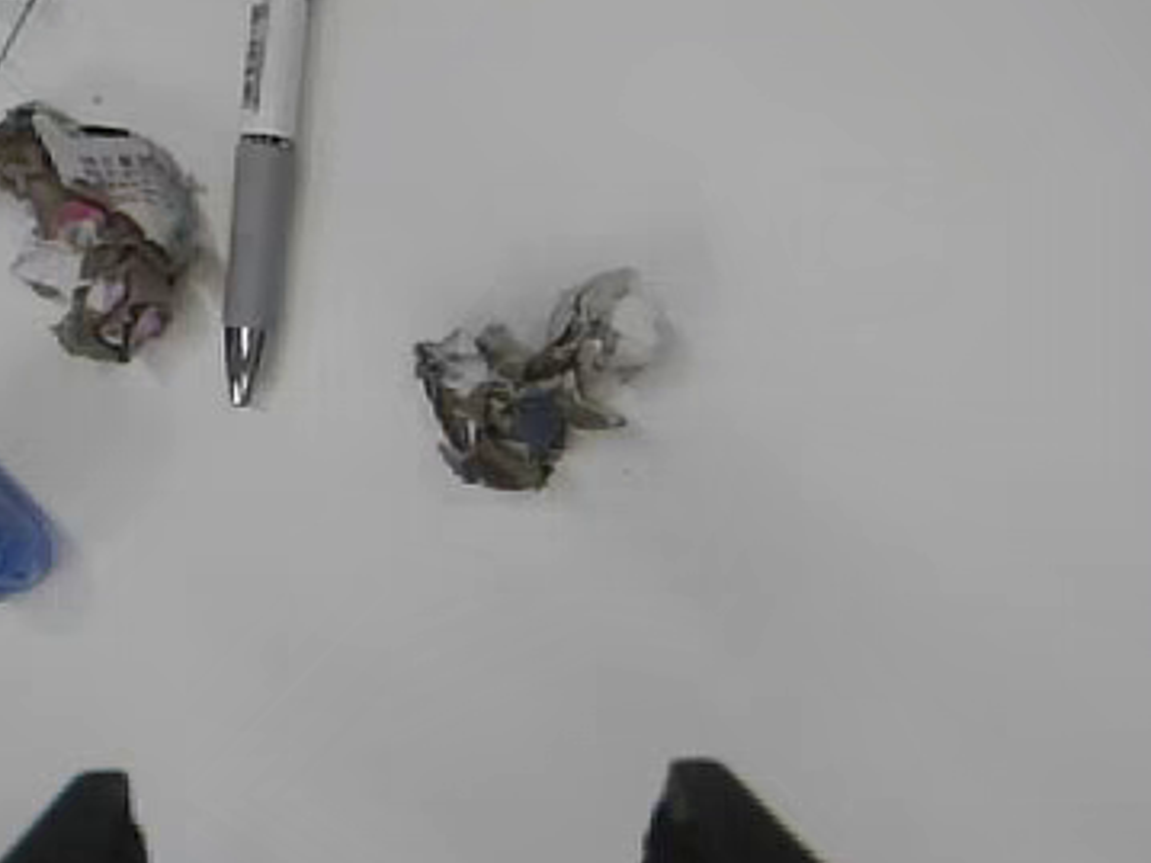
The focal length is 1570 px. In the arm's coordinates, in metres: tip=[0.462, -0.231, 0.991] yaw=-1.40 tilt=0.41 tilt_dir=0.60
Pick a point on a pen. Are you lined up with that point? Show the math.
Pen: pixel (274, 85)
Where the gripper would land: (539, 552)
Offset right in the image ~ -0.055 m
Offset up in the image ~ 0.096 m
Image right, in the arm's axes = (cos(yaw), sin(yaw)) = (cos(-1.40), sin(-1.40)) = (0.170, -0.985)
Image up, in the arm's axes = (-sin(yaw), cos(yaw)) = (0.985, 0.170)
Move = offset right * image right + offset up * image up = -0.055 * (0.170, -0.985) + 0.096 * (0.985, 0.170) = (0.085, 0.070) m
Target = tip + move = (0.462, -0.231) + (0.085, 0.070) = (0.547, -0.161) m
Distance to move = sqrt(0.085**2 + 0.070**2) = 0.110 m
Lined up (within 0.02 m)? 0.110 >= 0.02, so no
